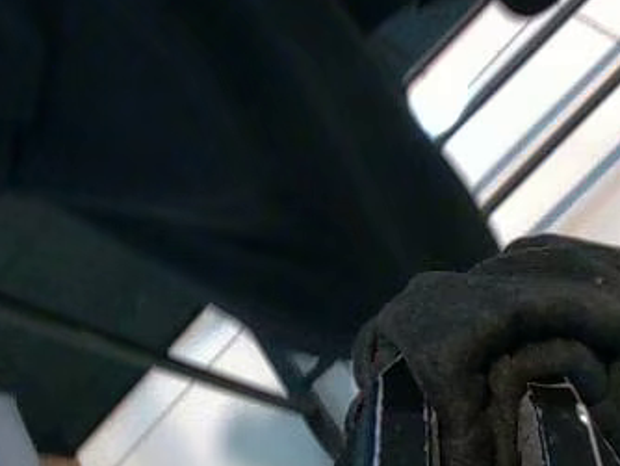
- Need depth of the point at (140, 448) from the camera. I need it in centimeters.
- Approx. 117.0 cm.
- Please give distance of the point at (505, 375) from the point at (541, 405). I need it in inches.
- Approx. 0.3 in.
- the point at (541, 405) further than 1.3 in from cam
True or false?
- True.
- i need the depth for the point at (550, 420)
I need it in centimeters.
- Approx. 7.8 cm.
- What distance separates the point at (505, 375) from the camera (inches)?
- Approx. 3.5 in.
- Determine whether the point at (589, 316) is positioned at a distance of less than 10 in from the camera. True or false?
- True.
